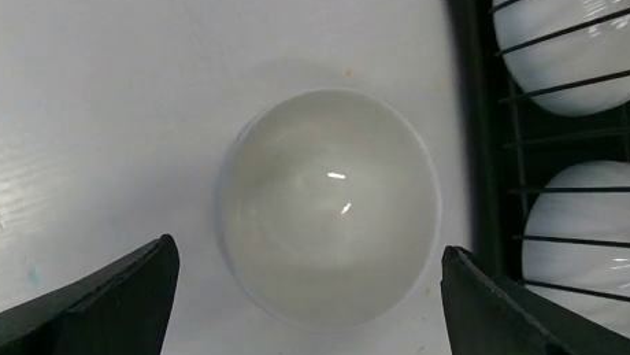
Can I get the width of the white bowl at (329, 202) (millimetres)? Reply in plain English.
Maybe 114 mm.
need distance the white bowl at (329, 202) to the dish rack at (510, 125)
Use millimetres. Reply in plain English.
It's about 125 mm.
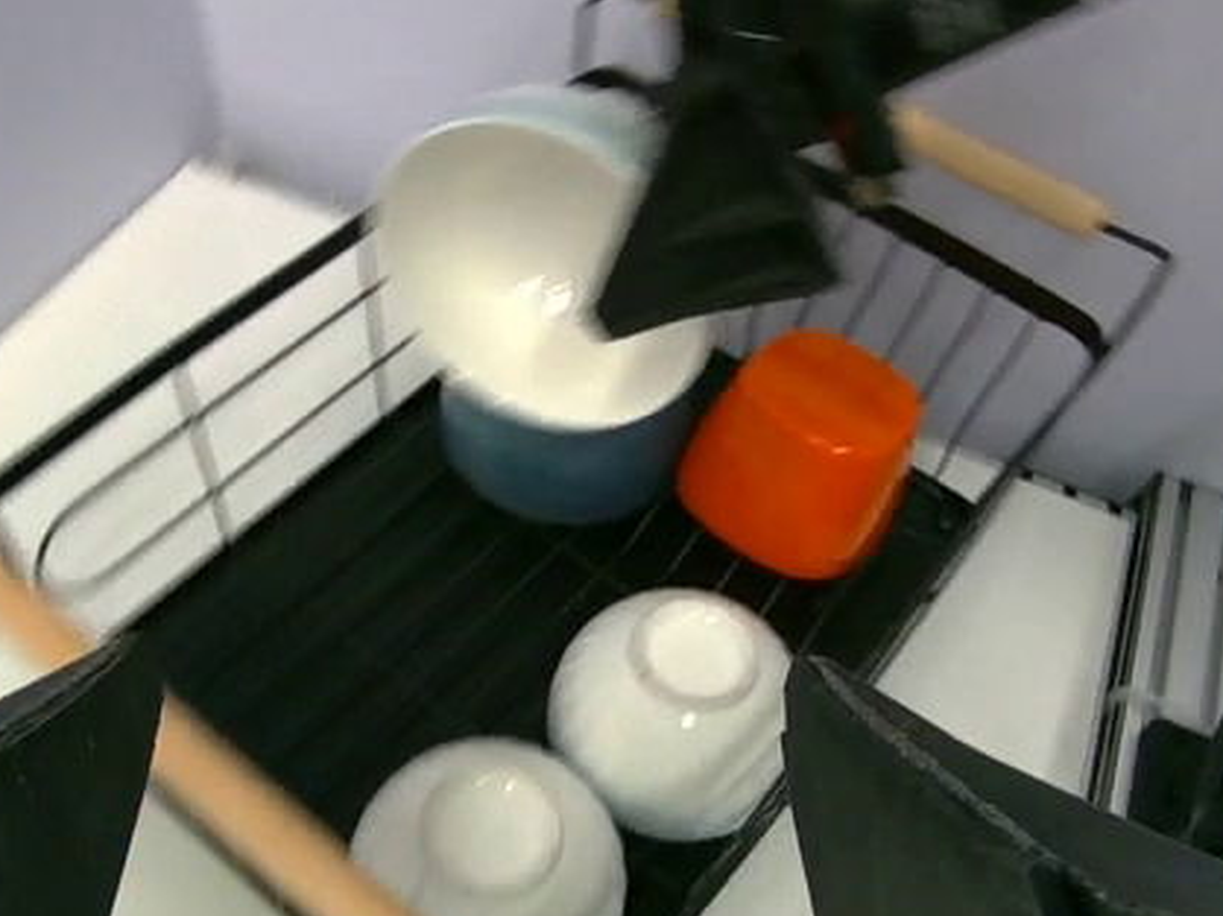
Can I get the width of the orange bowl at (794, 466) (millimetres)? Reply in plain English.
Maybe 106 mm.
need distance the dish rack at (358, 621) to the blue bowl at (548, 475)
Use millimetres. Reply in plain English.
It's about 124 mm.
